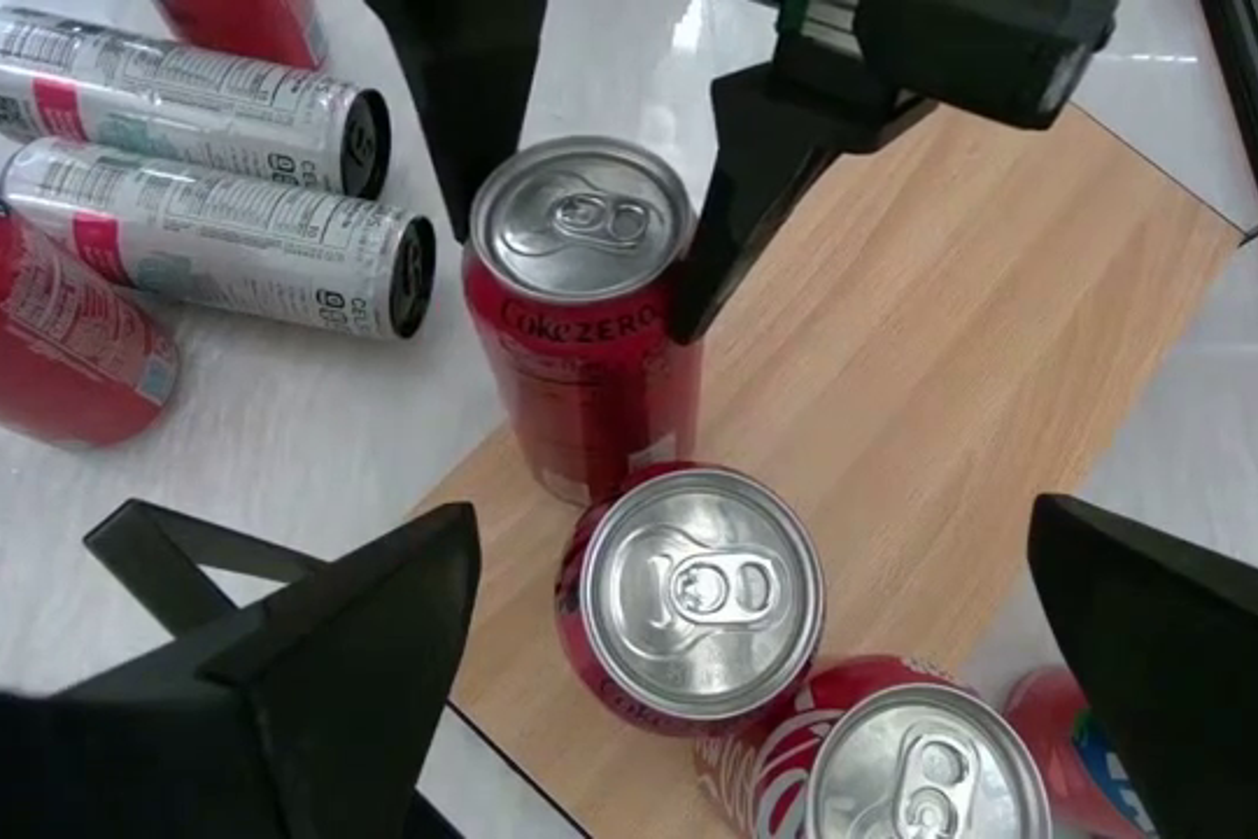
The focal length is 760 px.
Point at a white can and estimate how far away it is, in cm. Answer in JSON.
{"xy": [250, 245], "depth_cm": 29.6}
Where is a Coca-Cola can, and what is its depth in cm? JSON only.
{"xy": [690, 572], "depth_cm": 17.0}
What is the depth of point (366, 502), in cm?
32.5
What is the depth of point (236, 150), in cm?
31.8
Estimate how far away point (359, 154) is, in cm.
34.0
